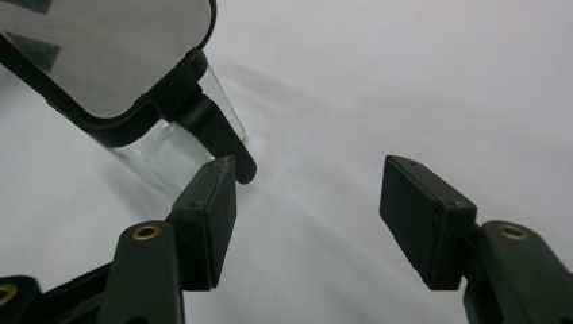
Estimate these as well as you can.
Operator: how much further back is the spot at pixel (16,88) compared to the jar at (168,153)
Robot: approximately 11.1 centimeters
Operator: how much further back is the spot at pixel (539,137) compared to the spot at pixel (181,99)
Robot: approximately 3.5 centimeters
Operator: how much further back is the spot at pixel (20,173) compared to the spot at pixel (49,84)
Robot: approximately 17.0 centimeters
